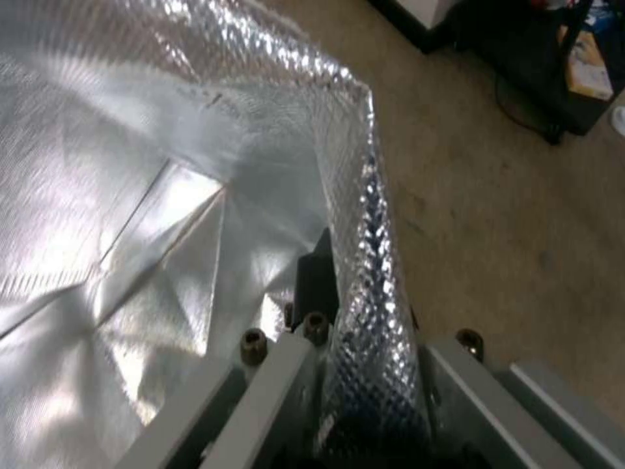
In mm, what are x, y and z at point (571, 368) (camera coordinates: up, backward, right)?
(-180, -563, 467)

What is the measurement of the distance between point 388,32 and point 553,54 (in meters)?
0.43

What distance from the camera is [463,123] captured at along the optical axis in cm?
79.2

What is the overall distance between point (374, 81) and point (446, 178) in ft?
0.91

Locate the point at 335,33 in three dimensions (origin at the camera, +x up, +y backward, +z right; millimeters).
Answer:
(435, -907, 67)

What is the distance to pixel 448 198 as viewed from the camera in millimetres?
698

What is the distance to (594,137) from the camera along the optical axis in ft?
2.62

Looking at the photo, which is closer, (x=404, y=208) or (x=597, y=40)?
(x=404, y=208)

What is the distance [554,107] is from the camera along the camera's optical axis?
737 millimetres

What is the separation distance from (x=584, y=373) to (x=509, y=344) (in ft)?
0.44

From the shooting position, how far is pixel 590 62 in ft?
2.50

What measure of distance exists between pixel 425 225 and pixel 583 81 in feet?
1.59

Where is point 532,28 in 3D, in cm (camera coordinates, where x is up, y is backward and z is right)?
(41.9, -84.3, 59.4)

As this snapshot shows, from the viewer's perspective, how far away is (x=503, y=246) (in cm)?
65.7

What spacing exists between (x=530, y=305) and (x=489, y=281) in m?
0.08

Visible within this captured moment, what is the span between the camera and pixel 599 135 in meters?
0.80

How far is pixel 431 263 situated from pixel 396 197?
130mm

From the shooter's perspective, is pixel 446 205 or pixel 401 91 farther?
pixel 401 91

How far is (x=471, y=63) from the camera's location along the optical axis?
884mm

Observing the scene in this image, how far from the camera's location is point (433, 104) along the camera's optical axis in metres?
0.81
